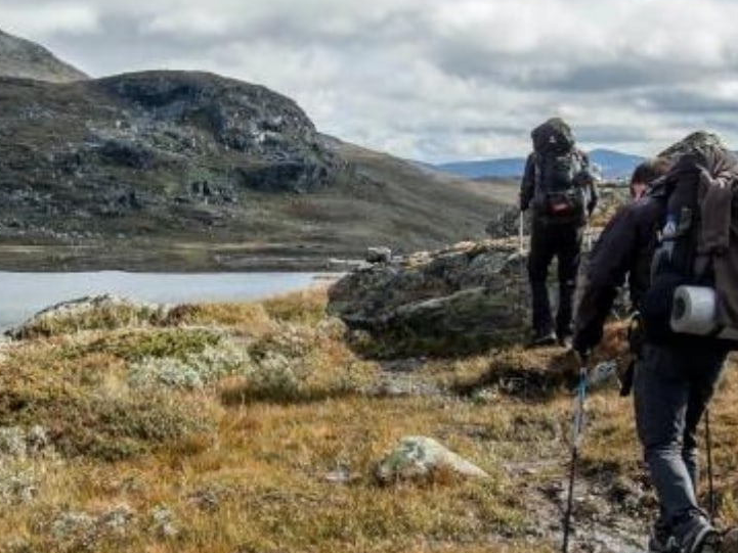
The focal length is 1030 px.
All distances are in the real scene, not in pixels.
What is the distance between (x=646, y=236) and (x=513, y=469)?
483 centimetres

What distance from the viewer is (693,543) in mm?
7475

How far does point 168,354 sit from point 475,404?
5735 mm

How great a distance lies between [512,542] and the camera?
9236 mm

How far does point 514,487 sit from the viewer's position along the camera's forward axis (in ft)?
36.9

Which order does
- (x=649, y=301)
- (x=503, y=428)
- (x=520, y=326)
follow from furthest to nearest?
(x=520, y=326) > (x=503, y=428) > (x=649, y=301)

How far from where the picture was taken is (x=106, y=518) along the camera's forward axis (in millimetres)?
9642

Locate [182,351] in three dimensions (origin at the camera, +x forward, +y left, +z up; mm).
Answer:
(18614, 3420, -1377)

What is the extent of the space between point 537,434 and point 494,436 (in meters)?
0.57

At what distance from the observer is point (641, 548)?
942 centimetres

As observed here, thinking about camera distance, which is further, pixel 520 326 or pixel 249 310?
pixel 249 310

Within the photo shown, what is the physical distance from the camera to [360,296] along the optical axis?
2695 centimetres

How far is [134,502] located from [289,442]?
119 inches

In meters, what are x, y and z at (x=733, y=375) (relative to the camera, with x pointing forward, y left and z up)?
(15.78, -5.39, -1.50)

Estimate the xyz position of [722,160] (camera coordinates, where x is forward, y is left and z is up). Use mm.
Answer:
(8013, -2626, 854)

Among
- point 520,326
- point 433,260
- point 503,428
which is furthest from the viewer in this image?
point 433,260

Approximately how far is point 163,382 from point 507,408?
17.9 ft

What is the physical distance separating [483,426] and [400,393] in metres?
2.68

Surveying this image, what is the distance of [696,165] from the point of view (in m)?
8.02

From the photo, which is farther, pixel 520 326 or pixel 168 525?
pixel 520 326

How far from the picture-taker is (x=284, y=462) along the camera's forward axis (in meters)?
12.2

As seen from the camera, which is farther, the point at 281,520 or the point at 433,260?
the point at 433,260

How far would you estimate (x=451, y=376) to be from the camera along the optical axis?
18460 millimetres
